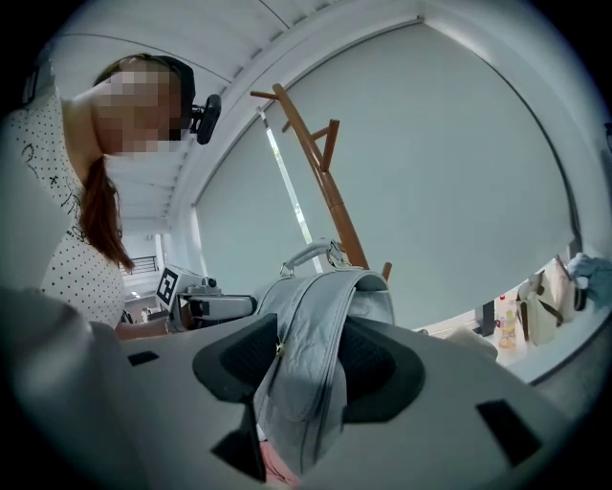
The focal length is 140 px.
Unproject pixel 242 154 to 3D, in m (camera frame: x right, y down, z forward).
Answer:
(-0.612, -0.853, 1.185)

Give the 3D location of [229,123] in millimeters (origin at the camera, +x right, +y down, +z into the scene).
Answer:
(-773, -1211, 1107)

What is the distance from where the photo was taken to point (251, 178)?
1.118 m

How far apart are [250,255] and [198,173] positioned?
54.84 inches

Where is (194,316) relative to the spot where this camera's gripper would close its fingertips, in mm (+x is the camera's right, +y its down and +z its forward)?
(-159, 55, 63)

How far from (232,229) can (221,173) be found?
27.78 inches

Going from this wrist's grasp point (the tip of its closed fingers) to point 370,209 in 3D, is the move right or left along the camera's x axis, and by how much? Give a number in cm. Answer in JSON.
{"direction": "right", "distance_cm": 32.4}

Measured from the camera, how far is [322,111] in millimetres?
753

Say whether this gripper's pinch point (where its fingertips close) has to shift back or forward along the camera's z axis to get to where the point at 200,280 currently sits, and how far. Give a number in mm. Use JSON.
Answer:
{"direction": "forward", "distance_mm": 119}

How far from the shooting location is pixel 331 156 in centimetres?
24.5

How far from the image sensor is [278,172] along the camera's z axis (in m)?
0.962

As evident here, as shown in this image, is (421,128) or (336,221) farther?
(421,128)

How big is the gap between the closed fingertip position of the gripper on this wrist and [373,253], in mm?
663

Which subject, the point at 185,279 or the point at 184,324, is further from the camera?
the point at 185,279

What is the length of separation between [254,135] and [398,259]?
148.2cm

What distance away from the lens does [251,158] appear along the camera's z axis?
1119 millimetres

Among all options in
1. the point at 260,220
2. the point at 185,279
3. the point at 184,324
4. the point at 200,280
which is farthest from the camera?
the point at 260,220

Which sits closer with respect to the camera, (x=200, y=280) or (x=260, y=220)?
(x=200, y=280)

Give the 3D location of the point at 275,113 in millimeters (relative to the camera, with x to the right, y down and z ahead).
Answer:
(-261, -1109, 967)

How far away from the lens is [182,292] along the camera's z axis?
175mm

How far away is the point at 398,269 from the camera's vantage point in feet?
2.028

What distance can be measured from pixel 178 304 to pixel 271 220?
0.895 metres

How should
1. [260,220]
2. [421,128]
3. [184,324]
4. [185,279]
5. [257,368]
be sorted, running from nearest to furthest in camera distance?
[257,368]
[184,324]
[185,279]
[421,128]
[260,220]

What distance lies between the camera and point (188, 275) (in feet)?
0.659

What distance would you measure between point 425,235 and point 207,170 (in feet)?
7.052

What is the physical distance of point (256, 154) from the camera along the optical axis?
1.082 m

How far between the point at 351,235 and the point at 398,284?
1.817 feet
